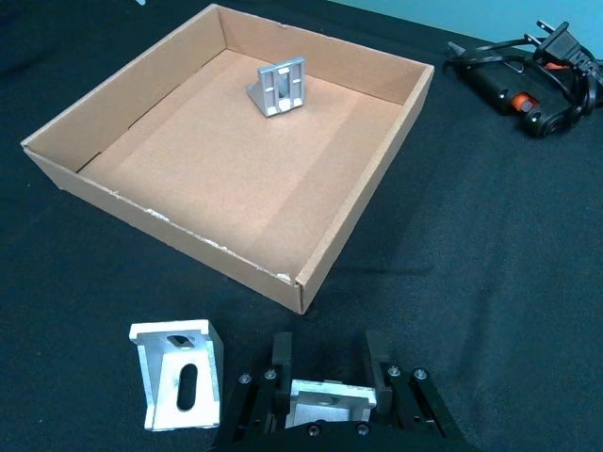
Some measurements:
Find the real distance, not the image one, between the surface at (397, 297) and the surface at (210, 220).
12.6 cm.
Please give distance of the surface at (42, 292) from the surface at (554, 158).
35.8 cm.
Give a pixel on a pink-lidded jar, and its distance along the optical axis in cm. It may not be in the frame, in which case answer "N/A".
N/A
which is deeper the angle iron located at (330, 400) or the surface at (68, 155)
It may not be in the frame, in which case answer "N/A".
The surface at (68, 155).
